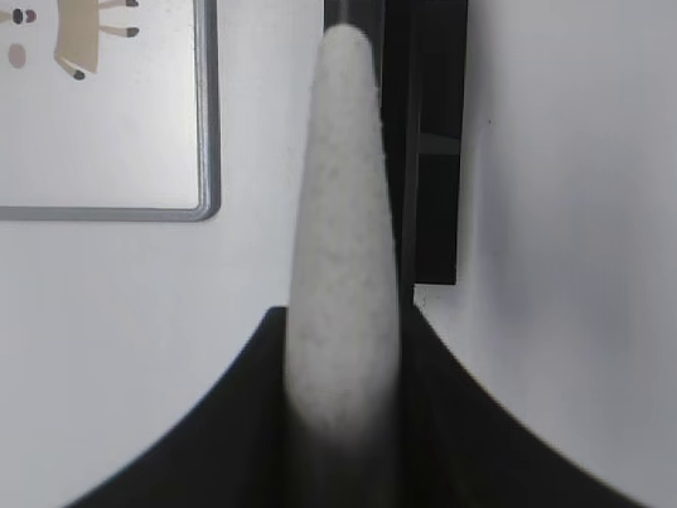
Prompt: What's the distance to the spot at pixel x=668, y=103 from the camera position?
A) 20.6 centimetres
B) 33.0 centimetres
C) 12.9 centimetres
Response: B) 33.0 centimetres

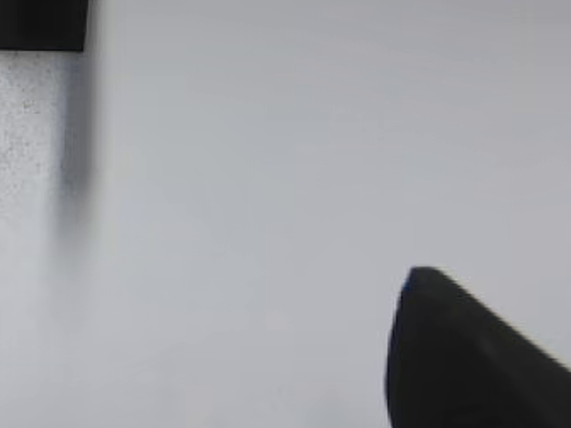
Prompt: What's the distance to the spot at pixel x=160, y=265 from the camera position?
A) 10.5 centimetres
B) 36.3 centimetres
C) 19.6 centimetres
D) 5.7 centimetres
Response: B) 36.3 centimetres

